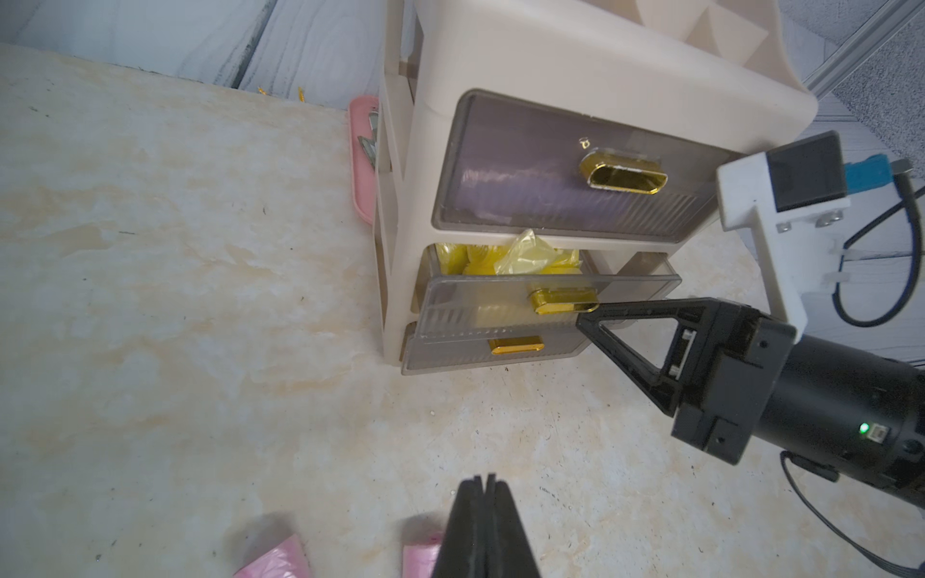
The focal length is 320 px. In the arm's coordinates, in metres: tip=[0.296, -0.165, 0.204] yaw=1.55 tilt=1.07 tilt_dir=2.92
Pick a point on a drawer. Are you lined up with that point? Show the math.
Drawer: pixel (554, 171)
Going straight down, the gripper lands at: (387, 511)
Gap right in the image ~ 0.040 m
Gap up in the image ~ 0.138 m
Image right, in the arm's axes = (cos(yaw), sin(yaw)) = (cos(1.55), sin(1.55)) = (0.021, 1.000)
Image up, in the arm's axes = (-sin(yaw), cos(yaw)) = (-1.000, 0.021)
Move = gap right * image right + gap up * image up = 0.040 * (0.021, 1.000) + 0.138 * (-1.000, 0.021) = (-0.137, 0.043) m
Target = tip + move = (0.296, -0.165) + (-0.137, 0.043) = (0.159, -0.122) m
Length of the move = sqrt((-0.137)**2 + 0.043**2) = 0.144 m
Lined up (within 0.02 m)? 0.144 >= 0.02, so no
